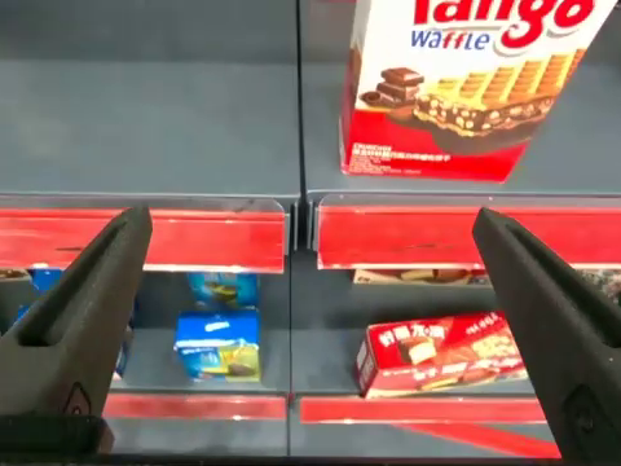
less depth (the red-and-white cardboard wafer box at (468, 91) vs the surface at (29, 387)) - The surface at (29, 387).
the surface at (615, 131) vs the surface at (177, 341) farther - The surface at (177, 341).
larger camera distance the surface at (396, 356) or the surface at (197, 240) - The surface at (396, 356).
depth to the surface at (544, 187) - 26 centimetres.
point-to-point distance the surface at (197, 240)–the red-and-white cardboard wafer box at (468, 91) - 17 centimetres.
